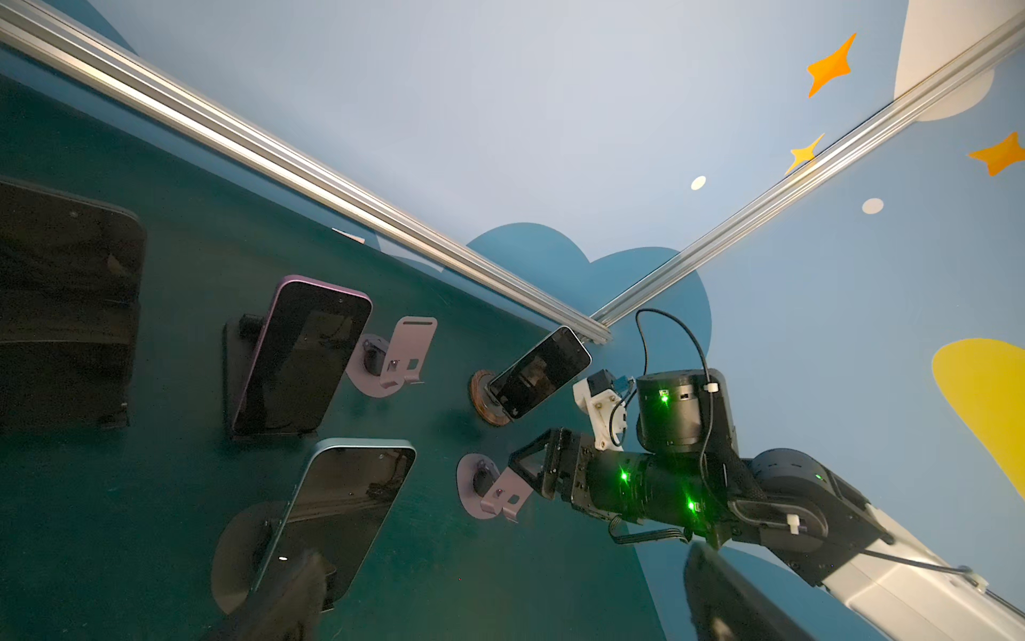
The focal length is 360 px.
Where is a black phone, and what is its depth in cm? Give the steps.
Position in the image: (557, 359)
Edges: (500, 404), (580, 342)
Size in the image = sqrt((580 - 500)^2 + (404 - 342)^2) = 101 px
Physical size: about 14.2 cm
Depth = focal length * physical size / size in the image = 360 * 14.2 / 101 = 50.6 cm
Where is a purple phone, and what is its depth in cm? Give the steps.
Position in the image: (318, 314)
Edges: (255, 347), (339, 380)
Size in the image = sqrt((339 - 255)^2 + (380 - 347)^2) = 90 px
Physical size: about 7.0 cm
Depth = focal length * physical size / size in the image = 360 * 7.0 / 90 = 28.0 cm
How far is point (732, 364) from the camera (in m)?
0.666
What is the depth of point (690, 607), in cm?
8.8
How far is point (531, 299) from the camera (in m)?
0.677
